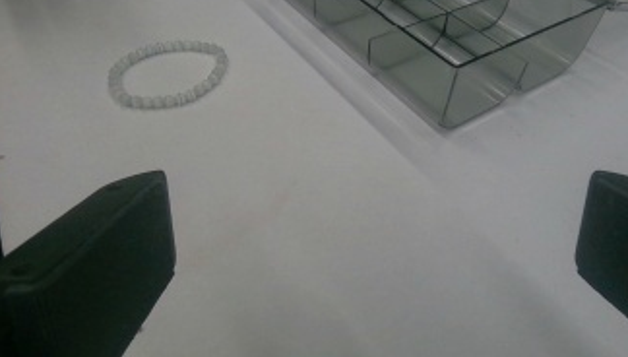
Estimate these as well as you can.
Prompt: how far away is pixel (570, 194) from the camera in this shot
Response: 19.5cm

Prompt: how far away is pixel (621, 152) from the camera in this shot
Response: 21.5cm

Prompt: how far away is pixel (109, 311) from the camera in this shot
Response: 6.9cm

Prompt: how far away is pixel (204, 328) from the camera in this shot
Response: 15.4cm

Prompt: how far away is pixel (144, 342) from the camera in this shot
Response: 15.2cm

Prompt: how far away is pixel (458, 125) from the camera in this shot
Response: 22.1cm

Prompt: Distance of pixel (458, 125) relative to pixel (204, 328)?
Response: 15.7cm

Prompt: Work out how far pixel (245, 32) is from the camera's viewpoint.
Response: 28.0cm

